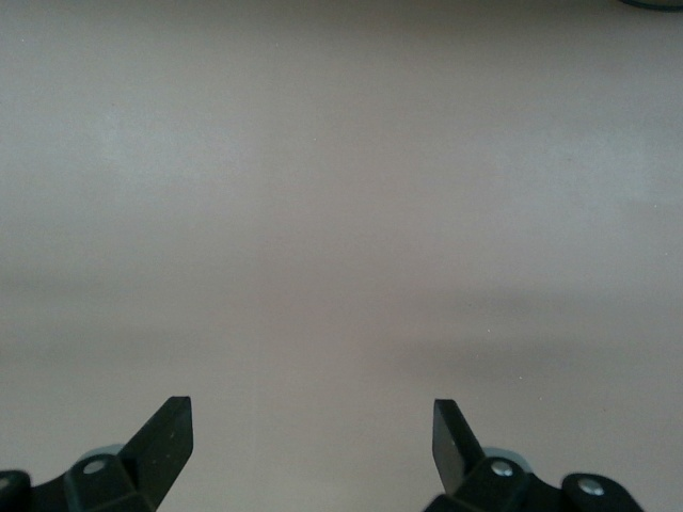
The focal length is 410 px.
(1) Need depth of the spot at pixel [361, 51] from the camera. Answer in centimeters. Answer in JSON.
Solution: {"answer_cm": 49.8}
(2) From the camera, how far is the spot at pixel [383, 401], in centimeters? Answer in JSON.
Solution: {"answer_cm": 54.7}
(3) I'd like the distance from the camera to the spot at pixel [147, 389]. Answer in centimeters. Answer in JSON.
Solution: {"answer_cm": 54.2}
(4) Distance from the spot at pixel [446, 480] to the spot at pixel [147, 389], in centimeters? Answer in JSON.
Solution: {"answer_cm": 51.6}
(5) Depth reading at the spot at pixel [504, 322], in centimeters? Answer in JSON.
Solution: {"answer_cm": 53.7}
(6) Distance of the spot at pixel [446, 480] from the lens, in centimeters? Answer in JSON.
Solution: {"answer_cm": 12.9}
